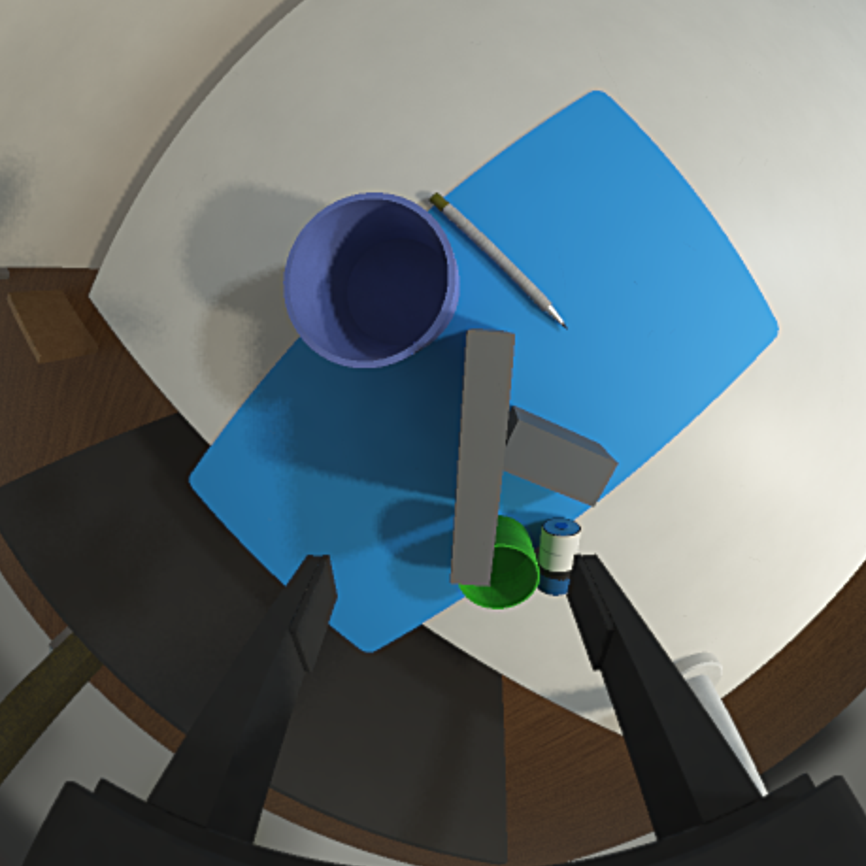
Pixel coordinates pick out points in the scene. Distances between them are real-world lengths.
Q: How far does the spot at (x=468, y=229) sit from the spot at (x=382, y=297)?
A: 83 mm.
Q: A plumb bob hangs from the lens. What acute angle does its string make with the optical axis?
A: 17 deg.
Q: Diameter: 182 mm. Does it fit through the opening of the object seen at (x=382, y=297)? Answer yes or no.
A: No.
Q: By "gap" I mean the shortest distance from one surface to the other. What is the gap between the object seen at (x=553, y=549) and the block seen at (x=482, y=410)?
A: 48 mm.
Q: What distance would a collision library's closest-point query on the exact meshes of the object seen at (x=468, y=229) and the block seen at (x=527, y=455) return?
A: 71 mm.
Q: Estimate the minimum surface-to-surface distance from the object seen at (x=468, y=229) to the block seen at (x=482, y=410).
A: 32 mm.
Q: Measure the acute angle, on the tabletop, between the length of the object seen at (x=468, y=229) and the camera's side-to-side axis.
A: 44 deg.
